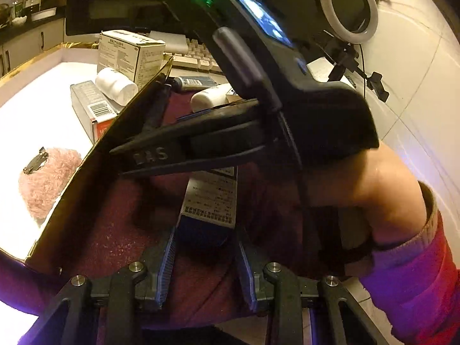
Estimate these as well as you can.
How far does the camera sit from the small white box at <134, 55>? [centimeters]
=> approximately 17.8 centimeters
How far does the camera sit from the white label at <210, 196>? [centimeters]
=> approximately 12.2 centimeters
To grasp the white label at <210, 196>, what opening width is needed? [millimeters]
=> approximately 32 millimeters
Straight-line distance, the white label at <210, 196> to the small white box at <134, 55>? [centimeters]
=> approximately 18.5 centimeters
